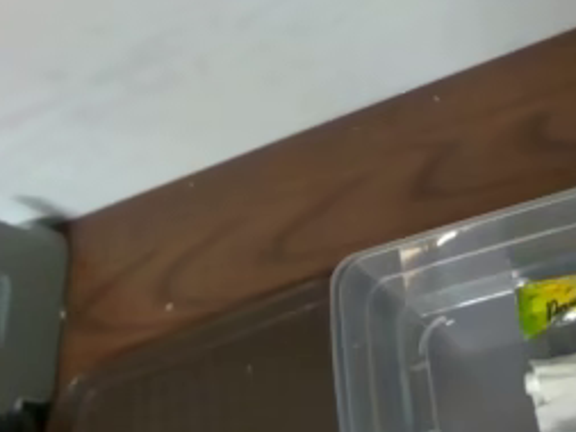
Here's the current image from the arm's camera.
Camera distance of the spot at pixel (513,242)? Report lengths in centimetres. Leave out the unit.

44.3

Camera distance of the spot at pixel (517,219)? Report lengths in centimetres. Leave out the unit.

43.5

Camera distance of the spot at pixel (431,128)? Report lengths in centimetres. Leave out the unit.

58.4

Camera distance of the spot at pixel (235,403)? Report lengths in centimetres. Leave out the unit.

56.8

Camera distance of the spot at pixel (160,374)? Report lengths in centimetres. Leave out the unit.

61.9

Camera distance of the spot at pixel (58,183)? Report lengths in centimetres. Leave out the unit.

70.2

